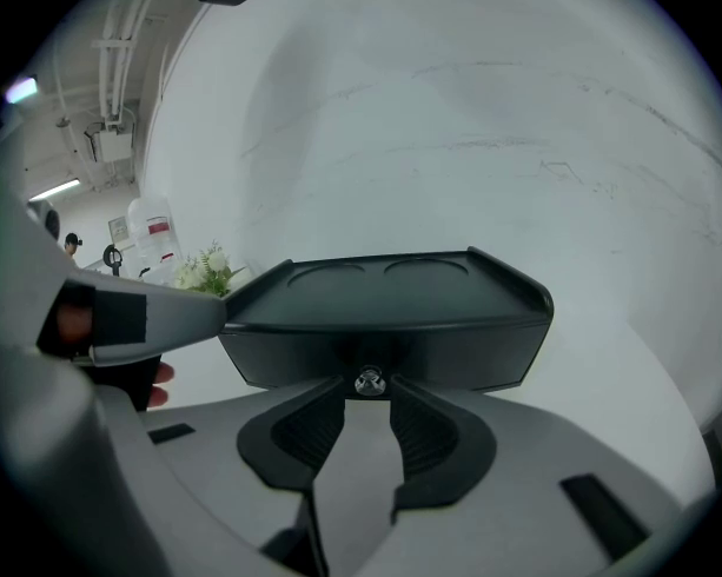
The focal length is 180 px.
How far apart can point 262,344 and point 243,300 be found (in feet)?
0.15

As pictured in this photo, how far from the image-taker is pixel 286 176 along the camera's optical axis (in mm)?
264

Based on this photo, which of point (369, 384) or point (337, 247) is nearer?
point (369, 384)

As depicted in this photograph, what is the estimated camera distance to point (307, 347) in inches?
4.36

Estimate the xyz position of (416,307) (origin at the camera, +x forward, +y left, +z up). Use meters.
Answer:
(0.112, -0.036, -0.013)

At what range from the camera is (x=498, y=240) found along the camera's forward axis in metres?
0.17

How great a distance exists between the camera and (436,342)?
0.328 feet

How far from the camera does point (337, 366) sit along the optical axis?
0.370 feet

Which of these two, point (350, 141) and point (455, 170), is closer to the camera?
point (455, 170)

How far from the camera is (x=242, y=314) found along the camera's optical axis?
4.96 inches

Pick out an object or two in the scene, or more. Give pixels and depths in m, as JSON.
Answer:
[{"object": "black box", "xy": [386, 316], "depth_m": 0.109}]

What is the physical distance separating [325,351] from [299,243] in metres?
0.25

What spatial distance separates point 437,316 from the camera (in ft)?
0.34

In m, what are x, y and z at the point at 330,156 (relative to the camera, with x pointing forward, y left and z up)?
(0.217, 0.044, 0.187)

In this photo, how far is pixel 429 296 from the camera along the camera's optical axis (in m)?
0.12

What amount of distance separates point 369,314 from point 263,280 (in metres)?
0.11

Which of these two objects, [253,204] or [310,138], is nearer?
[310,138]
